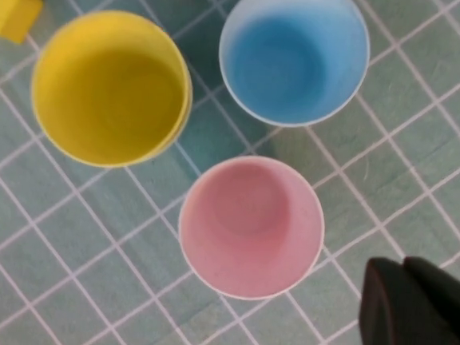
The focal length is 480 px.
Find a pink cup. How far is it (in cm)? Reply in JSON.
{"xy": [251, 226], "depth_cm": 32.2}
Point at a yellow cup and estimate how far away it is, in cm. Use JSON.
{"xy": [113, 86], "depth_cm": 31.2}
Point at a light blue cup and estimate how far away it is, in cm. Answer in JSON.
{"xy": [295, 50], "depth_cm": 31.4}
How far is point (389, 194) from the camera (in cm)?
31.9
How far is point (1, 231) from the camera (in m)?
0.34
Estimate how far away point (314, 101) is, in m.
0.30
